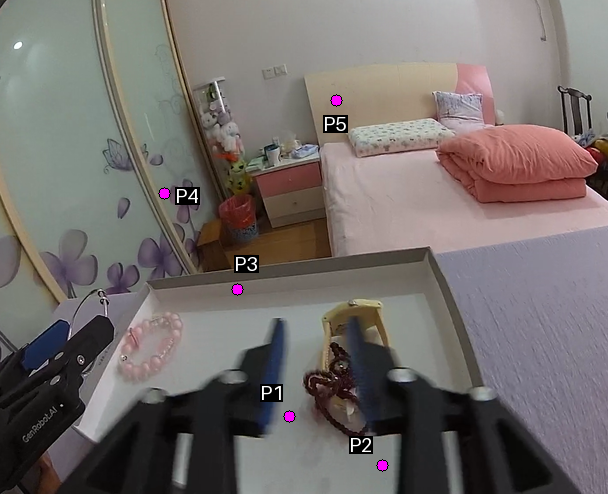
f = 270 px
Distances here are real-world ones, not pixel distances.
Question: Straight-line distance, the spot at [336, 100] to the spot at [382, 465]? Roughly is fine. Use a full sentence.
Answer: The spot at [336, 100] and the spot at [382, 465] are 196 centimetres apart.

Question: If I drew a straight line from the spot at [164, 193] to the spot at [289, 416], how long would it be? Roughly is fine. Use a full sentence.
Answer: The distance from the spot at [164, 193] to the spot at [289, 416] is 151 centimetres.

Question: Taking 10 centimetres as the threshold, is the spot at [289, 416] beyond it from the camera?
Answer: yes

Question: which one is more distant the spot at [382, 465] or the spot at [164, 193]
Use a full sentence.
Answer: Of the spot at [382, 465] and the spot at [164, 193], the camera is farther from the spot at [164, 193].

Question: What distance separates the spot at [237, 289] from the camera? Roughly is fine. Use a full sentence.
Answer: The spot at [237, 289] has a depth from the camera of 27 centimetres.

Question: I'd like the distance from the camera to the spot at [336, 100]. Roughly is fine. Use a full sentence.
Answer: Looking through the camera, the spot at [336, 100] is about 169 centimetres away.

